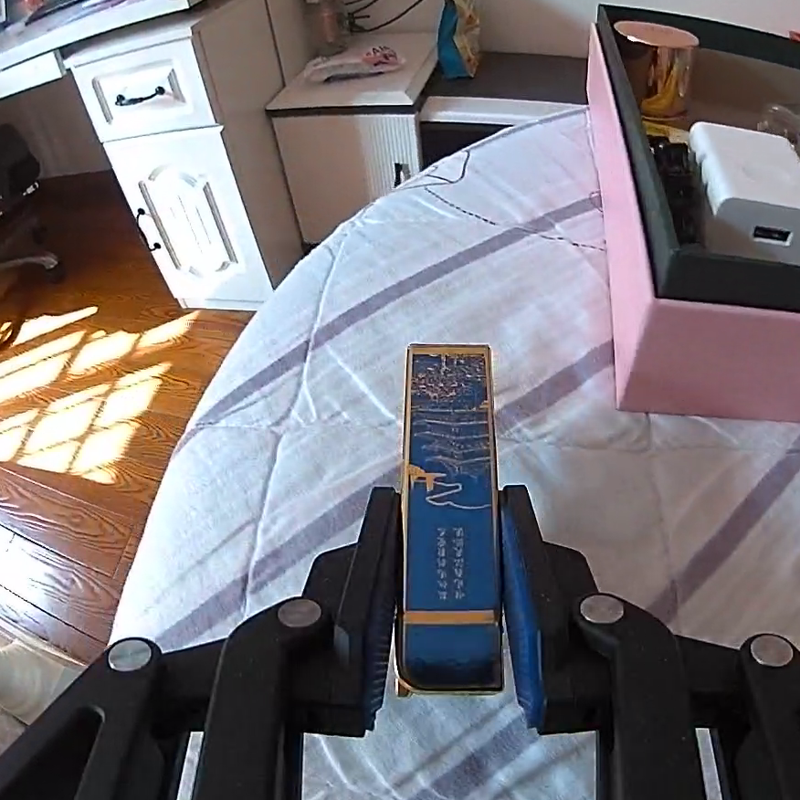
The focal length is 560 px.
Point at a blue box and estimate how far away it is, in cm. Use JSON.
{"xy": [447, 637], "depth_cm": 9.1}
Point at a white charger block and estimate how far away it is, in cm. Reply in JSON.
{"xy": [766, 209], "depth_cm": 13.7}
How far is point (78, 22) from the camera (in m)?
0.692
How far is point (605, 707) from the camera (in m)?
0.062
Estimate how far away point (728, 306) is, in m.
0.125
